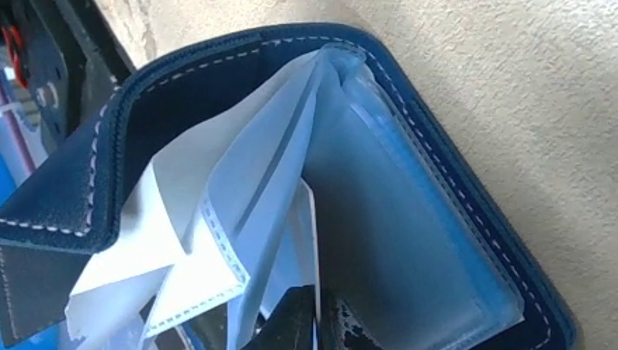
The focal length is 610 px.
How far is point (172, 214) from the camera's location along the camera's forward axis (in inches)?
4.08

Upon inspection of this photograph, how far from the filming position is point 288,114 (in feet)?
0.405

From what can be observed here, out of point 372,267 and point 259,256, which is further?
point 372,267

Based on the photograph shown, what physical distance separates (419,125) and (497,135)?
1.7cm

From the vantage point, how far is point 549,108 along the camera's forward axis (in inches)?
4.09

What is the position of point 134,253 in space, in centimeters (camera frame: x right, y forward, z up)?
(-3.1, 10.7, -1.4)

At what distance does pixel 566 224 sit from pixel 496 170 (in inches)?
0.66

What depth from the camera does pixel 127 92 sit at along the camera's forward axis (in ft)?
0.355

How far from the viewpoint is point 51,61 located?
0.291 meters

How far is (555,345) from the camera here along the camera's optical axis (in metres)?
0.111

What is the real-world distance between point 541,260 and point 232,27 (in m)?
0.110

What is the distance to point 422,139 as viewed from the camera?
0.124 metres

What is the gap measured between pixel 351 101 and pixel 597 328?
0.066 metres

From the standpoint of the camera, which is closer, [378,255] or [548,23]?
[548,23]

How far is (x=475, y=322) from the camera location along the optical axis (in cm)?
12.0

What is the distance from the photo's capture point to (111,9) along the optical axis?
9.78 inches

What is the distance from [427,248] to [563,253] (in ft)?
0.091

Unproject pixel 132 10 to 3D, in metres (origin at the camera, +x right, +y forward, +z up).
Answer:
(-0.066, 0.234, 0.062)

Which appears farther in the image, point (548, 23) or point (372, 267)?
point (372, 267)

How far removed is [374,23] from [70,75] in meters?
0.192

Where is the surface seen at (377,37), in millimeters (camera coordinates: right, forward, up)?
(15, 133, 30)
